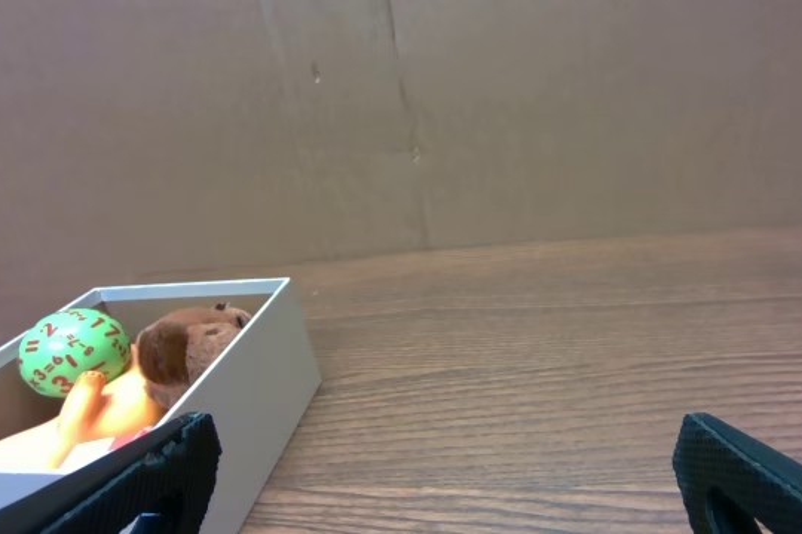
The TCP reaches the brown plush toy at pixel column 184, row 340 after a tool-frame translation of 165 millimeters to the left, 101 millimeters down and 187 millimeters forward.
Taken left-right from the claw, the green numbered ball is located 259 millimeters to the left.
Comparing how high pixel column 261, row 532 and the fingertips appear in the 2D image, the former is lower.
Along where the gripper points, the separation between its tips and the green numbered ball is 211 millimeters.
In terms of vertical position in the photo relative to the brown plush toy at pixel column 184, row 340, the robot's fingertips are further down.
